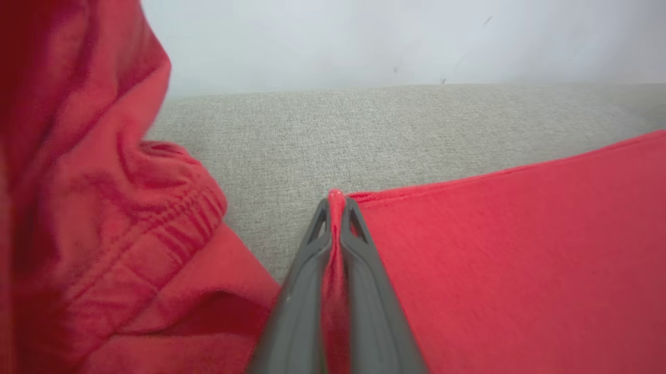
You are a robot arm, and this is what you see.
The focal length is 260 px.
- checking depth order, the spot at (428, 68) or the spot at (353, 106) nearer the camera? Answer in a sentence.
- For the spot at (428, 68) versus the spot at (353, 106), closer to the camera is the spot at (353, 106).
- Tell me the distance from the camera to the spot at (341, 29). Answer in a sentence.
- The camera sees the spot at (341, 29) at a depth of 12.0 inches.
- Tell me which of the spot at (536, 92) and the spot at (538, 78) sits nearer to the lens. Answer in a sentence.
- Between the spot at (536, 92) and the spot at (538, 78), the lens is nearest to the spot at (536, 92).
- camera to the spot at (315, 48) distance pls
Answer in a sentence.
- From the viewpoint of this photo, the spot at (315, 48) is 12.5 inches away.
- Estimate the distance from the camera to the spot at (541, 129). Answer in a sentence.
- The camera is separated from the spot at (541, 129) by 6.2 inches.
